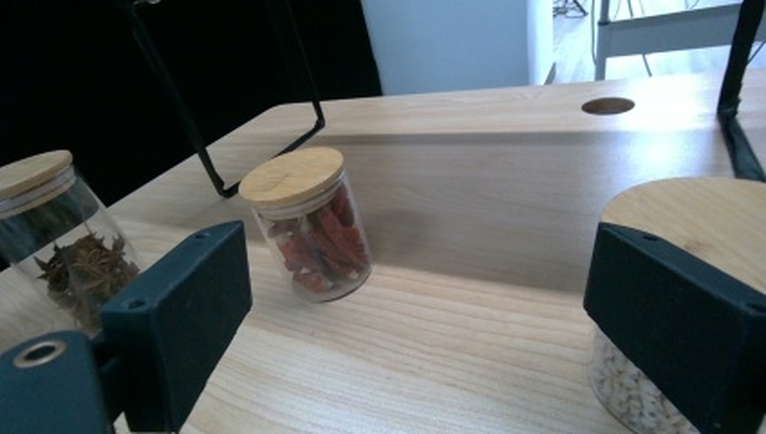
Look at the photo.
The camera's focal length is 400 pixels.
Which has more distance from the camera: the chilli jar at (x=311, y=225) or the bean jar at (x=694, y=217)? chilli jar
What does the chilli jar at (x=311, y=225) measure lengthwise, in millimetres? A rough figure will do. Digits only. 103
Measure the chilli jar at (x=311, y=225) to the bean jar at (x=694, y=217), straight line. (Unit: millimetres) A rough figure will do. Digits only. 182
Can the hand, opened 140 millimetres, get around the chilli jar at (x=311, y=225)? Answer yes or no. yes
